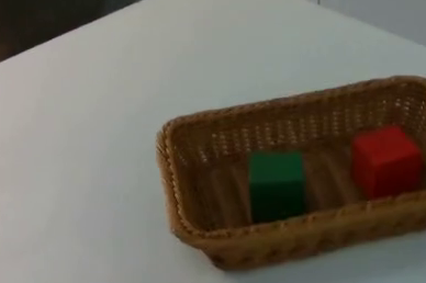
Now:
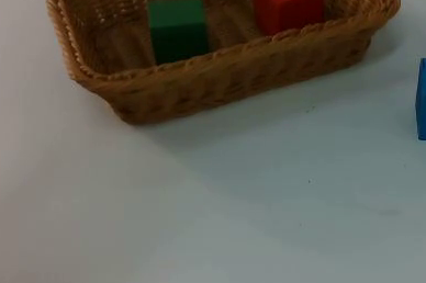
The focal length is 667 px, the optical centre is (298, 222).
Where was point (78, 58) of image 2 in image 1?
[179, 211]
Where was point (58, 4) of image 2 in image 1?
[167, 151]
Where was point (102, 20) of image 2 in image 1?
[205, 160]
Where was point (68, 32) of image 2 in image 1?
[173, 181]
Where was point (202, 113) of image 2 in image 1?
[291, 264]
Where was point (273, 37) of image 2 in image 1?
[369, 203]
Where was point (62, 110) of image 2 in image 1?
[159, 249]
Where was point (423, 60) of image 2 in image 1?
out of view
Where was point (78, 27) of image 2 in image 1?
[183, 172]
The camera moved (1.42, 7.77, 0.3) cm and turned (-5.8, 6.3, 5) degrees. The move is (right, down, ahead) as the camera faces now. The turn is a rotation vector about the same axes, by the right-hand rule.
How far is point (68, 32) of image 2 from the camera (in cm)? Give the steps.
Match in image 1: (173, 181)
Lens distortion: small
Corrected for the turn = (173, 181) rotated by (5.8, -6.3, -5) degrees = (87, 125)
Shift in y = 125 - 32 = 93 px
Pixels from centre = 125 - 222 = -97 px
Depth = (focal length * move down - pixels from centre * move ahead) / shift = (667 * 7.77 - (-97) * 0.3) / 93 = (5182.59 - (-29.1)) / 93 = 5211.69 / 93 = 56.0 cm
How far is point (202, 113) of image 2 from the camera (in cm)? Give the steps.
Match in image 1: (291, 264)
Lens distortion: small
Corrected for the turn = (291, 264) rotated by (5.8, -6.3, -5) degrees = (218, 200)
Shift in y = 200 - 113 = 87 px
Pixels from centre = 200 - 222 = -22 px
Depth = (focal length * move down - pixels from centre * move ahead) / shift = (667 * 7.77 - (-22) * 0.3) / 87 = (5182.59 - (-6.6)) / 87 = 5189.19 / 87 = 59.6 cm
